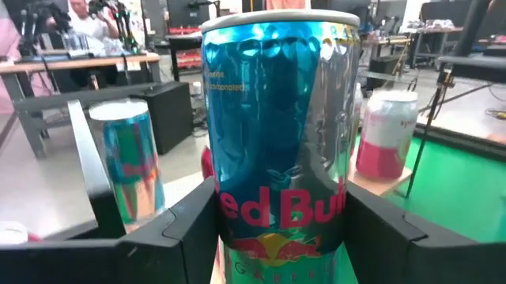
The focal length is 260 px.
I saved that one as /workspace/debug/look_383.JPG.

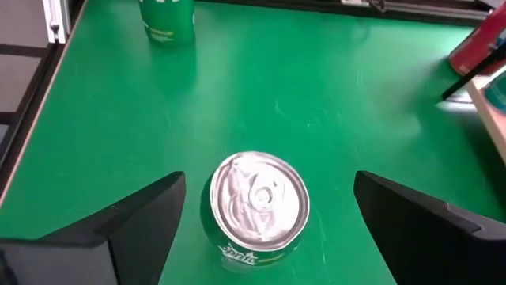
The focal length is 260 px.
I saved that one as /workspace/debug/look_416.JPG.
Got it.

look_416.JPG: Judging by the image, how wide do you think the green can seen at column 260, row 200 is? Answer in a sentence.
The true width of the green can seen at column 260, row 200 is 6.0 centimetres.

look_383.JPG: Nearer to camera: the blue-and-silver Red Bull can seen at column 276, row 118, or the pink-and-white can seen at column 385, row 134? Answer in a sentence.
Of the two, the blue-and-silver Red Bull can seen at column 276, row 118 and the pink-and-white can seen at column 385, row 134, the one nearest the camera is the blue-and-silver Red Bull can.

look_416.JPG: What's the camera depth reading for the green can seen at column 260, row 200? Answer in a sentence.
Measured from the camera, the green can seen at column 260, row 200 is 13.4 centimetres away.

